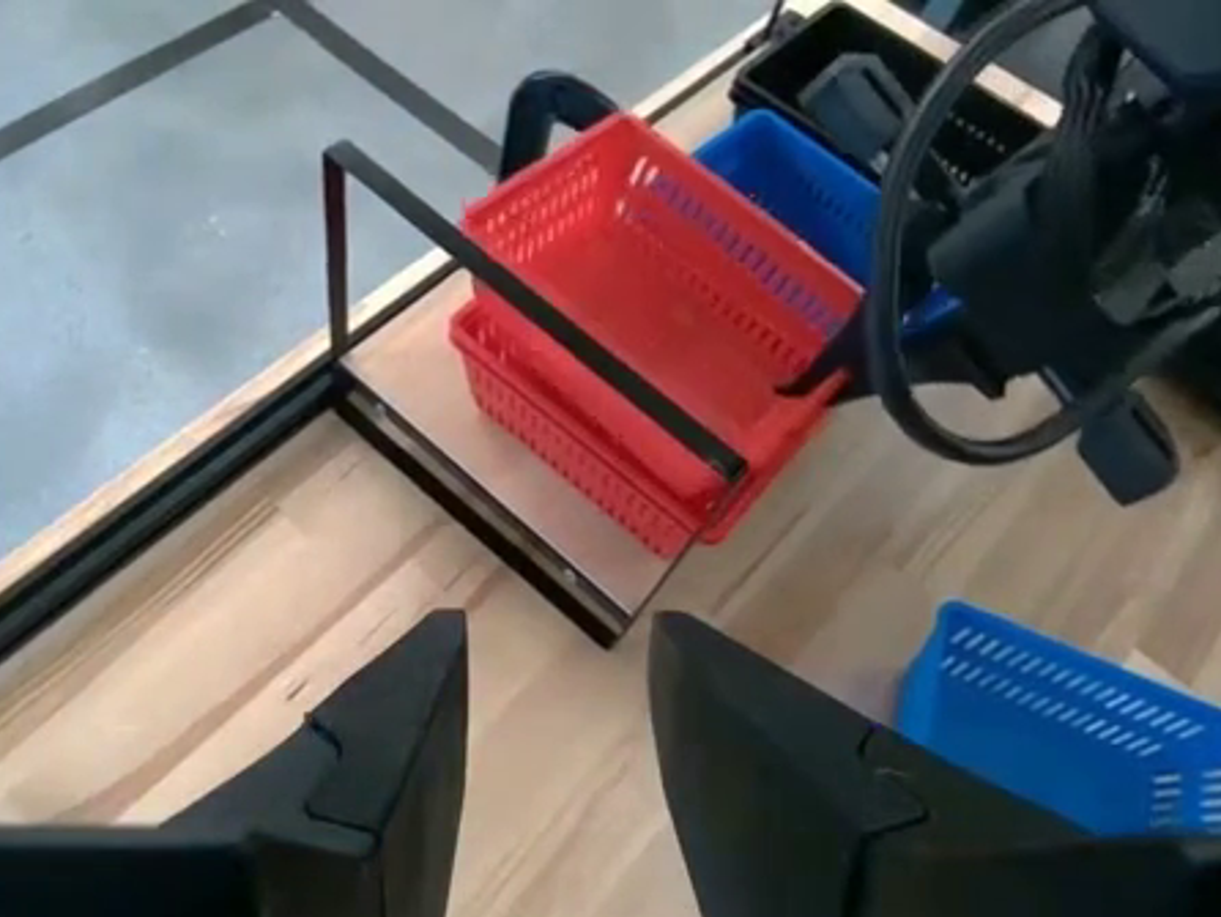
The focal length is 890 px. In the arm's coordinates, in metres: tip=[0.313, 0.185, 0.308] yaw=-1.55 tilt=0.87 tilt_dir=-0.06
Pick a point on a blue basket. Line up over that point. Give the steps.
Blue basket: pixel (808, 165)
Going straight down, the gripper lands at: (456, 904)
Gap right in the image ≈ 0.174 m
Gap up in the image ≈ 0.348 m
Image right, in the arm's axes = (cos(yaw), sin(yaw)) = (cos(-1.55), sin(-1.55)) = (0.021, -1.000)
Image up, in the arm's axes = (-sin(yaw), cos(yaw)) = (1.000, 0.021)
Move = gap right × image right + gap up × image up = 0.174 × (0.021, -1.000) + 0.348 × (1.000, 0.021) = (0.352, -0.167) m
New position = tip + move = (0.313, 0.185) + (0.352, -0.167) = (0.665, 0.018) m
Distance to move = √(0.352² + (-0.167)²) = 0.390 m
Lined up already (within 0.02 m)? 0.390 ≥ 0.02, so no
